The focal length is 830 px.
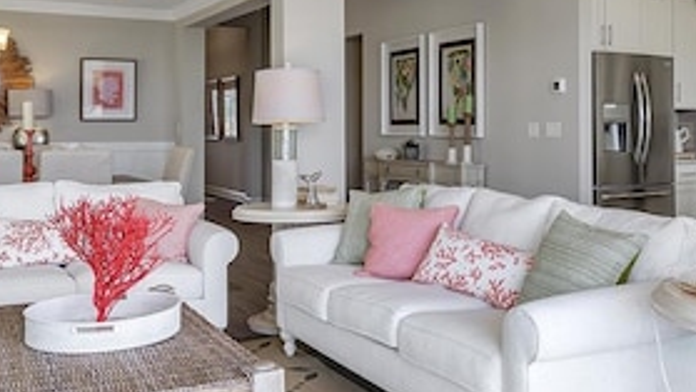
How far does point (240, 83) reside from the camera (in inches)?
462

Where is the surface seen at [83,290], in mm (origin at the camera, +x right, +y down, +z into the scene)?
(-1202, 435, 3861)

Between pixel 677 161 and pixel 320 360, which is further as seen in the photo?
pixel 677 161

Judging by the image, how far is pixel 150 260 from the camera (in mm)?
2771

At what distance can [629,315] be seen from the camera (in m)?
2.50

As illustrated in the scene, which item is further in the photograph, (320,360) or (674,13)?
(674,13)

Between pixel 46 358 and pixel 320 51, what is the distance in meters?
3.26

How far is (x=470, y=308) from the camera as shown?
310 cm

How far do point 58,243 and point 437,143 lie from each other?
3753mm

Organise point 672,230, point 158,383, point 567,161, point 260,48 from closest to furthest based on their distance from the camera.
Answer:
1. point 158,383
2. point 672,230
3. point 567,161
4. point 260,48

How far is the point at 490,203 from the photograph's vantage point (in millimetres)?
3709

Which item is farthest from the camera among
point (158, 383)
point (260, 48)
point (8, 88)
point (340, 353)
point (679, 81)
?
point (260, 48)

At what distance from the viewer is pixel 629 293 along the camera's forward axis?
2.55 m

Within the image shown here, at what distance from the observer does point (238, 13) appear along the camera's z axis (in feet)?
29.0

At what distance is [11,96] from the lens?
8.99 metres

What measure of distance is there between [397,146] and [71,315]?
5.38m

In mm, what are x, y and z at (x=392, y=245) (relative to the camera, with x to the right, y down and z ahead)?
(206, 225, 3713)

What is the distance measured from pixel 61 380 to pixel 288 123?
2673 millimetres

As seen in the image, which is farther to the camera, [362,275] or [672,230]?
[362,275]

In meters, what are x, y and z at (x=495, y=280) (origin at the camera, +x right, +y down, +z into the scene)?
(0.58, 0.33, 3.20)

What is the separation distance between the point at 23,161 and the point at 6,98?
129 inches

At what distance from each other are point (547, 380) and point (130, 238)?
1.30 metres

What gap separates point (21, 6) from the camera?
29.6 ft
